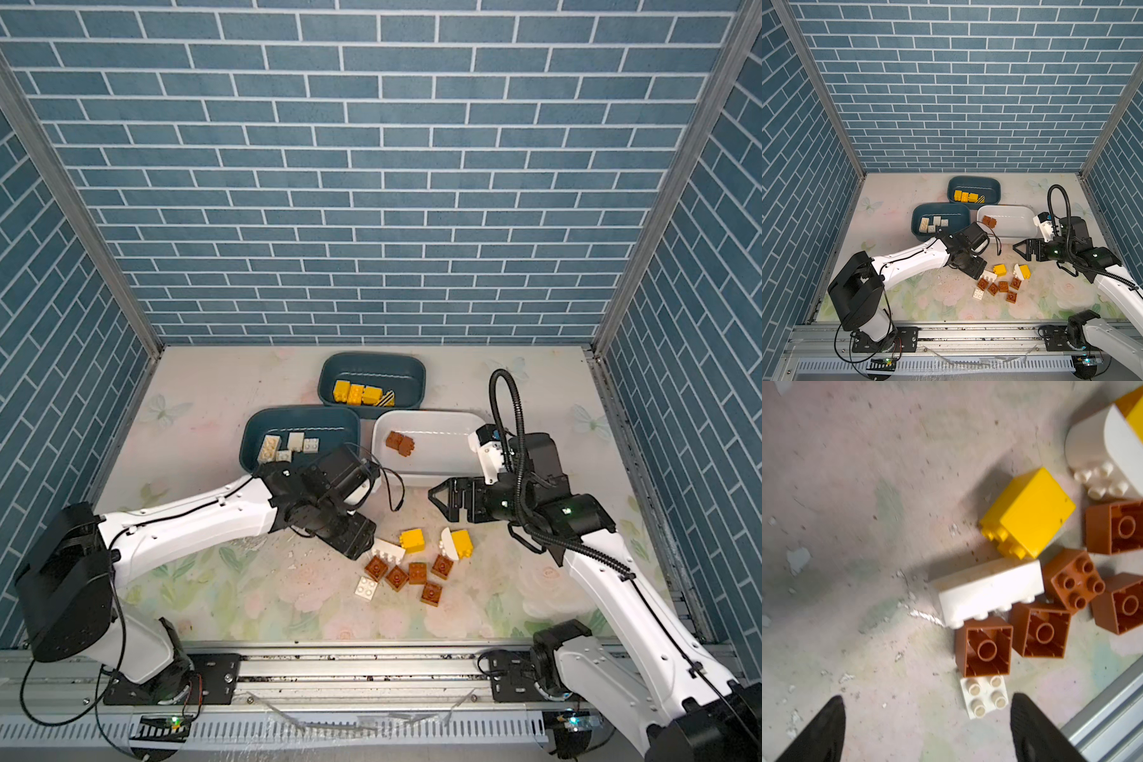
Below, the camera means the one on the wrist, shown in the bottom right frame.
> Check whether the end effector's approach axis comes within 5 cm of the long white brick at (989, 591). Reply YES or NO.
YES
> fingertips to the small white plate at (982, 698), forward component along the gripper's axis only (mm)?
Roughly 55 mm ahead of the tips.
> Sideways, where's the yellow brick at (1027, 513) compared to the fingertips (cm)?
5.9 cm to the right, approximately.
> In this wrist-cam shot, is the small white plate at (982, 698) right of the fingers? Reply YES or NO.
YES
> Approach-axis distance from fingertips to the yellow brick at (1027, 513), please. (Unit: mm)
75 mm more.
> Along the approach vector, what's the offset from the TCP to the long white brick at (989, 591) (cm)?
About 5.9 cm.
